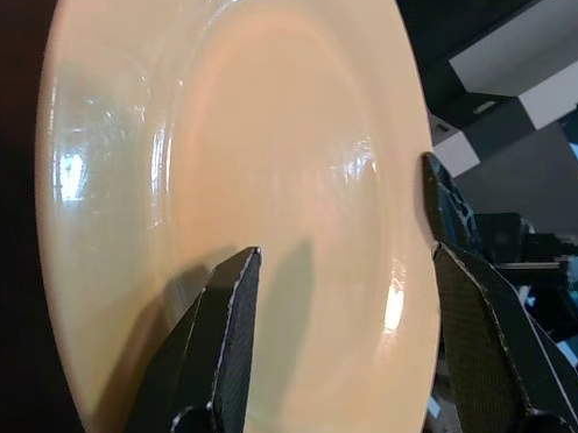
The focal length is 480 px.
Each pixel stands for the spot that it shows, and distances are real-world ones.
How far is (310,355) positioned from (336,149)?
7.8cm

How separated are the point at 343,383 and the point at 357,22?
139 millimetres

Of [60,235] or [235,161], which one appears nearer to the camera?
[60,235]

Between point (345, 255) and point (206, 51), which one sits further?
point (345, 255)

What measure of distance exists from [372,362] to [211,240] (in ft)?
0.342

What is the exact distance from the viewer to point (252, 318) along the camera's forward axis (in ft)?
0.341

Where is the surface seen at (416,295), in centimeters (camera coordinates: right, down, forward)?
(6.1, 3.7, 22.5)

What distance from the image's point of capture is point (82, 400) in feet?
0.252

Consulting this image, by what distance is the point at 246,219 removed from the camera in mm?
134

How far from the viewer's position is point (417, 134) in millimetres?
232

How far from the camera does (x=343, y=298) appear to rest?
18.3cm

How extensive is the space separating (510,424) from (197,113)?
0.308ft

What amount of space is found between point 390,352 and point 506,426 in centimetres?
13.5

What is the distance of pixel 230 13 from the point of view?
12.6 centimetres

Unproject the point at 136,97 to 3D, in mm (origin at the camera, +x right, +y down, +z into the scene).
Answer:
(-31, -24, 95)

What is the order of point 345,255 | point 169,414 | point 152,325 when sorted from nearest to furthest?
1. point 169,414
2. point 152,325
3. point 345,255

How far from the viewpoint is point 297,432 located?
0.142 metres

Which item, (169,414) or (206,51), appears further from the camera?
(206,51)

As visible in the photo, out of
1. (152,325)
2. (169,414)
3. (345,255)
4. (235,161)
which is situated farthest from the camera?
(345,255)

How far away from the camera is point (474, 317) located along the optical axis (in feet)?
0.283

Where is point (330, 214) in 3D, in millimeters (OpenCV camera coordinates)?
(16, -1, 178)

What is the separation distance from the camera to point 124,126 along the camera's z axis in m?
0.090

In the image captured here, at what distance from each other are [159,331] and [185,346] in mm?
19
